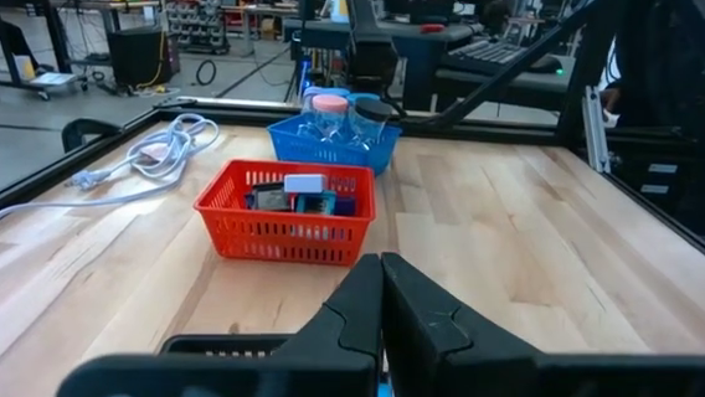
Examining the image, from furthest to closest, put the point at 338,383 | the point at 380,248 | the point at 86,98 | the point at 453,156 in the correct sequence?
the point at 86,98
the point at 453,156
the point at 380,248
the point at 338,383

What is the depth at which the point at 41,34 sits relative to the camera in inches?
148.24

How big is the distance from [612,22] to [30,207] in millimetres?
827

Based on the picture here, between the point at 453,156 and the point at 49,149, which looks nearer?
the point at 453,156

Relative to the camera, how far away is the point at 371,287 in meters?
0.08

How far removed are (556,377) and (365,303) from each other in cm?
4.2

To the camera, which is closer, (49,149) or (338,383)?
(338,383)

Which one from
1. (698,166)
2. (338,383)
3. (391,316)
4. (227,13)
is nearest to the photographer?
(338,383)

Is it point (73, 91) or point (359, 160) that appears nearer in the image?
point (359, 160)

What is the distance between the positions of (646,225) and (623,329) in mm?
216

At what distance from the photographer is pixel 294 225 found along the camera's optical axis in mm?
336

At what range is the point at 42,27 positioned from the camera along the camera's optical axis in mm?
3763

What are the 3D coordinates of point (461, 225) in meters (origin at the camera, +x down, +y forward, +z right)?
(0.030, 0.447, 0.120)

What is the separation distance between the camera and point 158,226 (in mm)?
407

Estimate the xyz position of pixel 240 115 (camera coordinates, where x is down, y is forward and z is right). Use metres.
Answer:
(-0.148, 0.717, -0.202)

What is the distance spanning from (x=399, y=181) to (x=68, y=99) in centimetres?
430.7

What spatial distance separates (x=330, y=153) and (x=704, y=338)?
388 millimetres

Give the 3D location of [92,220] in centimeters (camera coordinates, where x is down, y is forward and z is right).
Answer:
(2.3, 40.8, -26.9)

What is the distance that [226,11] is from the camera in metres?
4.69

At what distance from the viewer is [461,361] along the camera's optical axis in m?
0.06

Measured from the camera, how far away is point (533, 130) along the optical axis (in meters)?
0.74

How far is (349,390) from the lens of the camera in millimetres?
35

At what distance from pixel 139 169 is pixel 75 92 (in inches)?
171.60
